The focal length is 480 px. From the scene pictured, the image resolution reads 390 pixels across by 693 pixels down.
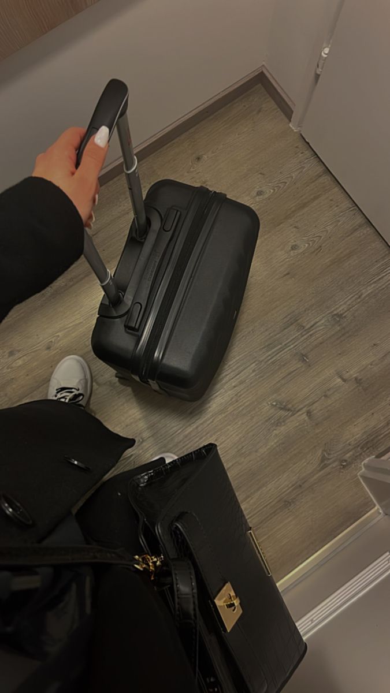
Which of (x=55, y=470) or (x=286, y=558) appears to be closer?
(x=55, y=470)

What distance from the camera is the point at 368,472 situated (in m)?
1.20

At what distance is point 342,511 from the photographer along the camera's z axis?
1.22 m

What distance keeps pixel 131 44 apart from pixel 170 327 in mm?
618

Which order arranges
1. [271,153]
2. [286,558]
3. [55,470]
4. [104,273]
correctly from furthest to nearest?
[271,153] → [286,558] → [104,273] → [55,470]

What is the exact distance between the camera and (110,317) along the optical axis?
3.15 feet

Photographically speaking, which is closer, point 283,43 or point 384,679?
point 384,679

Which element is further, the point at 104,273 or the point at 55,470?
the point at 104,273

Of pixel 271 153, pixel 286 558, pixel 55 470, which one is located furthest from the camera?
pixel 271 153

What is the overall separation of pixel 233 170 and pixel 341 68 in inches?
15.5

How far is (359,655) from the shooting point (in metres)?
0.86

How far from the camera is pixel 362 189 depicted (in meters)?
1.31

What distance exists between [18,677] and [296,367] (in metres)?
1.01

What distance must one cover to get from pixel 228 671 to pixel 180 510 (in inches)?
8.4

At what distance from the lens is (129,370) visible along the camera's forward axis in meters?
1.00

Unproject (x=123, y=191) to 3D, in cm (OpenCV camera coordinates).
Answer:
(-21, -45, 138)

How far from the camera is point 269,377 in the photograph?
4.23ft

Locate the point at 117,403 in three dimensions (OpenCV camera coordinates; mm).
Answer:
(-206, 152, 1270)

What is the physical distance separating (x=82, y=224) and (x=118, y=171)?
35.4 inches

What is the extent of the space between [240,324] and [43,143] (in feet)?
2.18

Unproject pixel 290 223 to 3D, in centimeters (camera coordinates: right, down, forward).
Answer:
(28, -36, 138)

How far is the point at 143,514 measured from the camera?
728 mm

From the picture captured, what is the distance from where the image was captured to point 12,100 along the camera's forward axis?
95 cm
